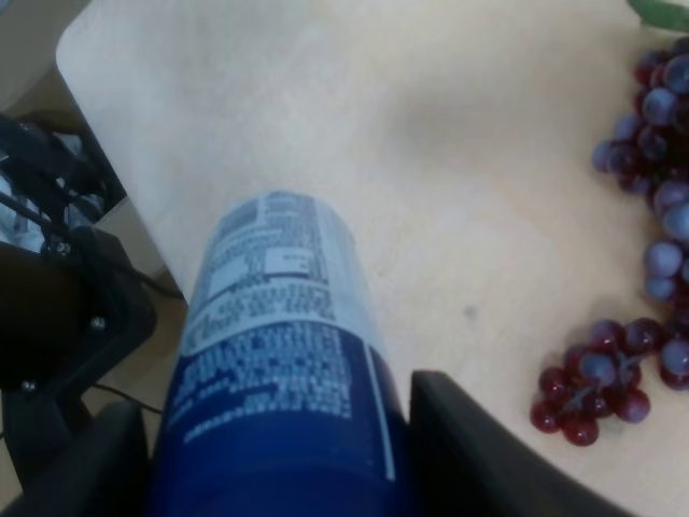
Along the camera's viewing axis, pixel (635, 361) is 34.8 cm out.
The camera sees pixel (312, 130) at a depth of 47.5 cm.
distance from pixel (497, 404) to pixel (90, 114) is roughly 42.3 cm
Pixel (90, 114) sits 57.8 cm from the camera.
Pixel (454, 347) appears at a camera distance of 40.2 cm.
